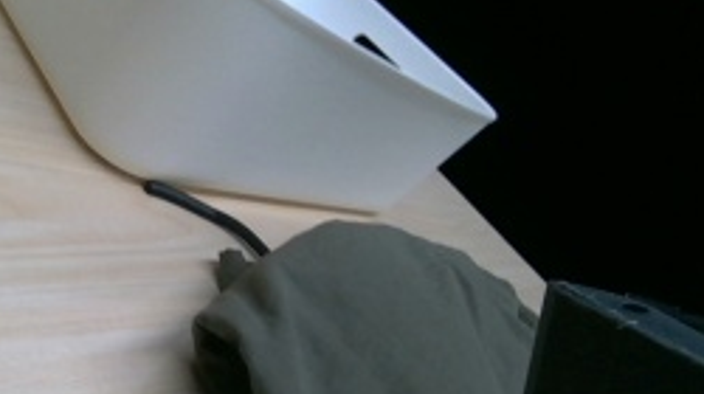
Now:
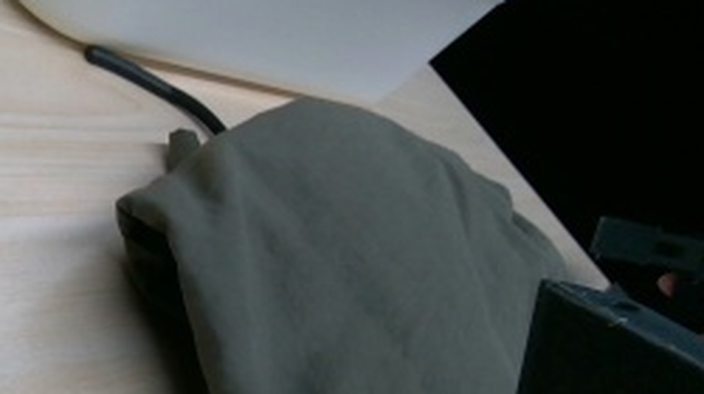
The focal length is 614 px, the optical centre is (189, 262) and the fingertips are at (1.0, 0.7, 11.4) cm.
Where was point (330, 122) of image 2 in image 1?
[355, 240]
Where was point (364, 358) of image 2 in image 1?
out of view
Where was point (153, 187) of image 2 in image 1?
[219, 303]
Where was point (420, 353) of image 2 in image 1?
out of view
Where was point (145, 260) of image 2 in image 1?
[214, 364]
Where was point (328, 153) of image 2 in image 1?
[355, 267]
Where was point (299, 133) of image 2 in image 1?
[331, 251]
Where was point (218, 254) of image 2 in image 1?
[277, 359]
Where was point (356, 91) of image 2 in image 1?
[371, 199]
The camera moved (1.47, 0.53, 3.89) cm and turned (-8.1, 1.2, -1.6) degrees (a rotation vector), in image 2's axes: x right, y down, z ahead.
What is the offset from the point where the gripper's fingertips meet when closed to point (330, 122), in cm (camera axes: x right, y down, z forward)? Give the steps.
In image 1: (355, 240)
Lens distortion: small
Corrected for the turn = (355, 240) rotated by (8.1, -1.2, 1.6) degrees = (345, 157)
Disparity in y = 157 - 122 = 35 px
Pixels from centre = 157 - 262 = -105 px
Depth = (focal length * move down - pixels from centre * move ahead) / disparity = (614 * 0.53 - (-105) * 3.89) / 35 = (325.42 - (-408.45)) / 35 = 733.87 / 35 = 21.0 cm
Right of the camera = (x - centre x) * depth / focal length = (330 - 189) * 21.0 / 614 = 4.8 cm
Down from the camera = (y - centre y) * depth / focal length = (122 - 262) * 21.0 / 614 = -4.8 cm
Offset = (right, down, depth) - fingertips = (4.8, -4.8, 21.0) - (1.0, 0.7, 11.4) = (3.8, -5.5, 9.6) cm
Between the fingers? no
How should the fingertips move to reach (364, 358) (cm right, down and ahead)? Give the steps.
In image 1: out of view, so can't triangulate
Depth: about 15.2 cm
Right of the camera = (x - centre x) * depth / focal length = (364 - 189) * 15.2 / 614 = 4.3 cm
Down from the camera = (y - centre y) * depth / focal length = (358 - 262) * 15.2 / 614 = 2.4 cm
Offset = (right, down, depth) - fingertips = (4.3, 2.4, 15.2) - (1.0, 0.7, 11.4) = (3.3, 1.7, 3.8) cm
Between the fingers? no
